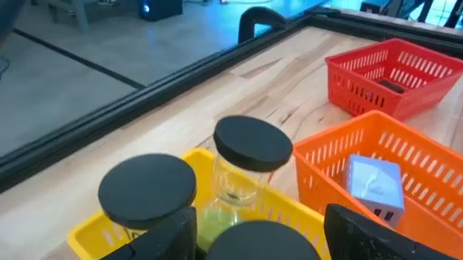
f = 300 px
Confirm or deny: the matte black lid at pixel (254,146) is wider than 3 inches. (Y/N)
N.
